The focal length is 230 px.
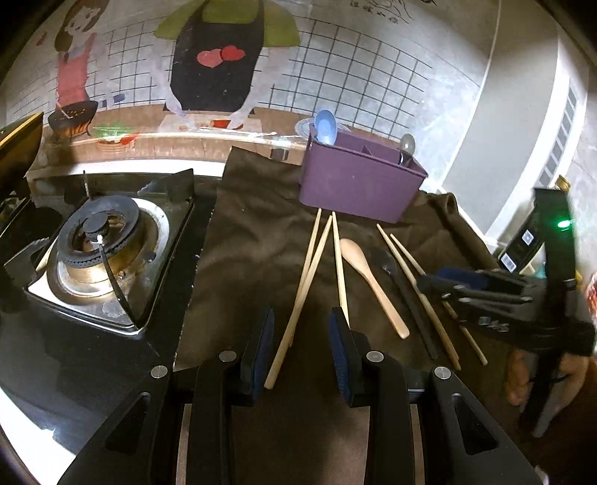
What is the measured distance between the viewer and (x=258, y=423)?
0.418 feet

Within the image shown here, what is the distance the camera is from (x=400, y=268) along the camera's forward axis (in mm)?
288

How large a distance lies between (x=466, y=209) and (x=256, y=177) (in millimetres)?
435

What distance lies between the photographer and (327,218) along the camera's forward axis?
32.2 cm

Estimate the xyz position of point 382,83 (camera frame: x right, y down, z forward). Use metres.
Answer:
(0.154, -0.316, 0.324)

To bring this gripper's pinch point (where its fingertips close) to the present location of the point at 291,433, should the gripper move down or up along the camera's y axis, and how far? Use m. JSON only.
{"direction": "down", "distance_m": 0.095}

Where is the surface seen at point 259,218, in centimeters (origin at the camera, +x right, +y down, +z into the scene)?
(-4.9, -4.1, 27.3)

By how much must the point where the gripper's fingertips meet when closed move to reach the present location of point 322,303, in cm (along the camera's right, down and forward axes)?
(2.3, 1.5, 9.2)

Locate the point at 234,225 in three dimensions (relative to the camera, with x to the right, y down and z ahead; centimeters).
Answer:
(-7.6, -3.1, 25.8)

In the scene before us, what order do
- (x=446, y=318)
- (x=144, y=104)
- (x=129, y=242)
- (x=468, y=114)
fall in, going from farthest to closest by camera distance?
1. (x=468, y=114)
2. (x=144, y=104)
3. (x=446, y=318)
4. (x=129, y=242)

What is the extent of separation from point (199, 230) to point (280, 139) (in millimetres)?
250

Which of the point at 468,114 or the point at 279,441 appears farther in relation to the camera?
the point at 468,114

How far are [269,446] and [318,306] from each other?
0.137 metres

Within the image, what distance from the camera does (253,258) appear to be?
23.6cm

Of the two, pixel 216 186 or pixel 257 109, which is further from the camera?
pixel 257 109

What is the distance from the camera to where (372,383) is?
0.220 ft

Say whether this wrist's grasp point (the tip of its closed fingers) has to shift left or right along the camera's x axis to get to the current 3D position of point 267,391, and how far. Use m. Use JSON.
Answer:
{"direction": "left", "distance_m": 0.024}

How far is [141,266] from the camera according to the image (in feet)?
0.643

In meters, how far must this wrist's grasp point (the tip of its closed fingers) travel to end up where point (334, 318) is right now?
0.031

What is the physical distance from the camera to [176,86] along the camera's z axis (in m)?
0.296

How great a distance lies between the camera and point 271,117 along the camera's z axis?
0.370 metres

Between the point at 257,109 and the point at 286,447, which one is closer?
the point at 286,447

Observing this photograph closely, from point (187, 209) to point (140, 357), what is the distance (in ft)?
0.619

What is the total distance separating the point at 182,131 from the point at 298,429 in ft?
1.593

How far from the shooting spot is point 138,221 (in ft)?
0.671

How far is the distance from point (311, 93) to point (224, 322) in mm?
389

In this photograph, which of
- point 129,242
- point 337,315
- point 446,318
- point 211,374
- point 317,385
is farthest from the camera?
point 446,318
